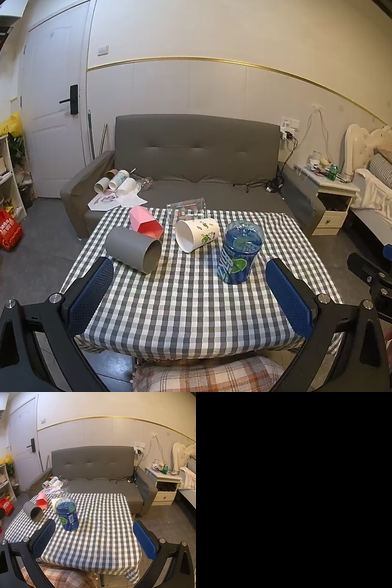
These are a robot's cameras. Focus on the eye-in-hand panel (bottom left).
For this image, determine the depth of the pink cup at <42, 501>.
426 mm, roughly.
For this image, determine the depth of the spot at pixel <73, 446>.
1202 mm, roughly.
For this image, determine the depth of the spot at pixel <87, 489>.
1009 mm, roughly.
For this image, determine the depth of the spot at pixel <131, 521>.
343 mm, roughly.
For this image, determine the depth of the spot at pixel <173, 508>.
1047 mm, roughly.
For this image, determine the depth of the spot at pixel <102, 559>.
214 mm, roughly.
